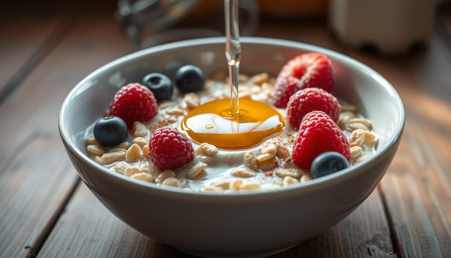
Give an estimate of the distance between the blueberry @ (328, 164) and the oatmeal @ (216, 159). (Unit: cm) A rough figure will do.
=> 5
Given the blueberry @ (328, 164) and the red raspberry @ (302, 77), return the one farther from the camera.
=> red raspberry
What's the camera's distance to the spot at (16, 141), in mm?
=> 366
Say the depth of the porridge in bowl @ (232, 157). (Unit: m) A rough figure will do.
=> 0.28
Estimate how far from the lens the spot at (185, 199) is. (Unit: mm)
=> 239
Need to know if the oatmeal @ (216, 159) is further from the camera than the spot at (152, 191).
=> Yes.
